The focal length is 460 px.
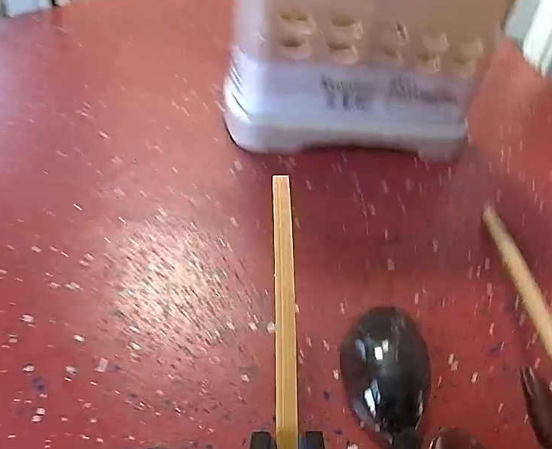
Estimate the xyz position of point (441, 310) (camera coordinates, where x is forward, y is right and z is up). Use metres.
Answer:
(0.201, 0.076, -0.038)

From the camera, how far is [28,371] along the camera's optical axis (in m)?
0.16

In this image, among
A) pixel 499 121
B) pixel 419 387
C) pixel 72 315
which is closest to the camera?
pixel 419 387

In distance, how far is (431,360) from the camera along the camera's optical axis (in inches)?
7.15

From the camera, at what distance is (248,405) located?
162mm

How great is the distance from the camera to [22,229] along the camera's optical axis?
21.8 centimetres

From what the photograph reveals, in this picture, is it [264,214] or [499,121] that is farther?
[499,121]

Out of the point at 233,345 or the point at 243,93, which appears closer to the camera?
the point at 233,345

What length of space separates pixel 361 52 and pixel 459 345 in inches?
6.15

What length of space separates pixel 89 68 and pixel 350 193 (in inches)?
9.73

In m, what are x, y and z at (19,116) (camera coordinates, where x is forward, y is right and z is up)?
(0.297, -0.185, 0.088)

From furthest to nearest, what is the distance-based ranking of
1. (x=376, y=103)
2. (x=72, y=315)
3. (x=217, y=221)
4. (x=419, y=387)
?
(x=376, y=103) > (x=217, y=221) > (x=72, y=315) > (x=419, y=387)

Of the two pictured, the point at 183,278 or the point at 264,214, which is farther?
the point at 264,214

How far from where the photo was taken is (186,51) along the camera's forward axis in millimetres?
375

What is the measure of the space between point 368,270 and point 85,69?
288 mm

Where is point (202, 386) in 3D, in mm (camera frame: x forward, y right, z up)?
(166, -28, -60)

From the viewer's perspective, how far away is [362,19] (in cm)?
21.8

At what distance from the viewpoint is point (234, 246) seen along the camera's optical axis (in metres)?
0.22

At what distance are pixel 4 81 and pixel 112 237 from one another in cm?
24.3

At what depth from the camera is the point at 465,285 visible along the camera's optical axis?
213 millimetres

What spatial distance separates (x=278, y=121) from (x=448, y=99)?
0.335ft

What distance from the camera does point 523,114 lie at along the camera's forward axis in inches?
14.37

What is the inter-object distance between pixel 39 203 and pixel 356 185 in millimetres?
176
